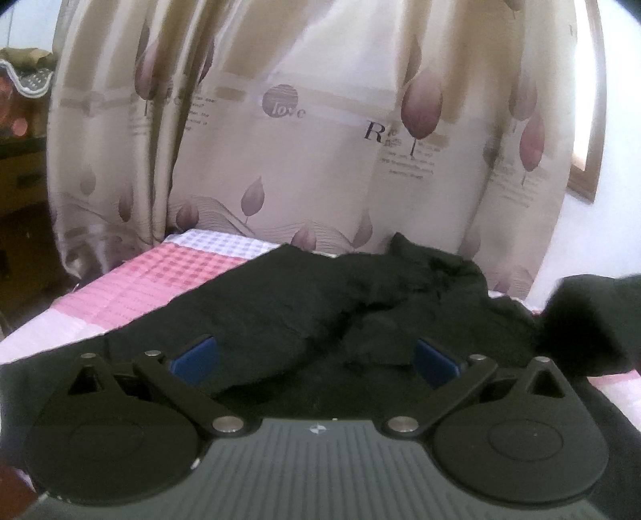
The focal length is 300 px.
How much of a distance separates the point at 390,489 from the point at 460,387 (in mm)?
43

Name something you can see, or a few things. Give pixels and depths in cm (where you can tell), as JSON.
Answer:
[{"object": "pink checked cover", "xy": [160, 276], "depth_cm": 45.1}, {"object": "large black garment", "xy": [321, 316]}]

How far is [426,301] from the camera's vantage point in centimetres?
50.6

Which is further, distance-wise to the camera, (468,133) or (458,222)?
(458,222)

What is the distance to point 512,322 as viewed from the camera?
1.492ft

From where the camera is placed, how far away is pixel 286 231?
703 millimetres

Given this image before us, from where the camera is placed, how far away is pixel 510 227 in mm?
602

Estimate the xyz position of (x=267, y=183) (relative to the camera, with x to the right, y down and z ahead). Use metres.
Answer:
(-0.117, -0.191, 0.663)

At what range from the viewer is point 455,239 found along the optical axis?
65.3cm

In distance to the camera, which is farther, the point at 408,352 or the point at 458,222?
the point at 458,222

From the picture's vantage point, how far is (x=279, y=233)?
2.318 ft

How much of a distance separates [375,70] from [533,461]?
0.671m

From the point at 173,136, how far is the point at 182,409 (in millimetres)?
654

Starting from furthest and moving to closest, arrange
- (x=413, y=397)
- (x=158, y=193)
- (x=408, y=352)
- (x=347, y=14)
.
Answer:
1. (x=158, y=193)
2. (x=347, y=14)
3. (x=408, y=352)
4. (x=413, y=397)

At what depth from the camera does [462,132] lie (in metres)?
0.538

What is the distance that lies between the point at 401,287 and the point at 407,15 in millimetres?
551

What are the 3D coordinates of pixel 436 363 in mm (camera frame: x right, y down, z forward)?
(48, 39, 115)

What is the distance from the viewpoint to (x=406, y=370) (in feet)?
1.049
